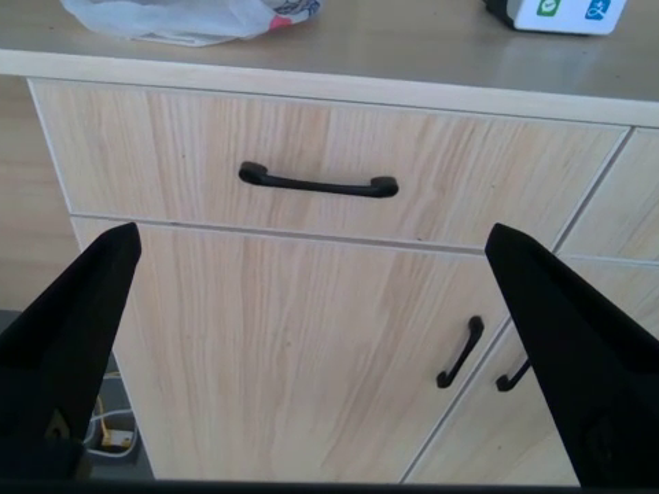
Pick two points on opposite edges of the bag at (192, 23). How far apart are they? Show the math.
Physical size ≈ 16.3 cm
Endpoints: (81, 23), (297, 23)
Size in pixels = 297 - 81 = 216 px
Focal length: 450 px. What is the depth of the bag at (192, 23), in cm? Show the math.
Depth = focal length × physical size / size in pixels = 450 × 16.3 / 216 = 34.0 cm
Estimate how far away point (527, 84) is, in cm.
32.0
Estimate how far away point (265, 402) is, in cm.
63.6
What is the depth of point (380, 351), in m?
0.55
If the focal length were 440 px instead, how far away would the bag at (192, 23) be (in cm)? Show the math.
Depth = focal length × physical size / size in pixels = 440 × 16.3 / 216 = 33.2 cm
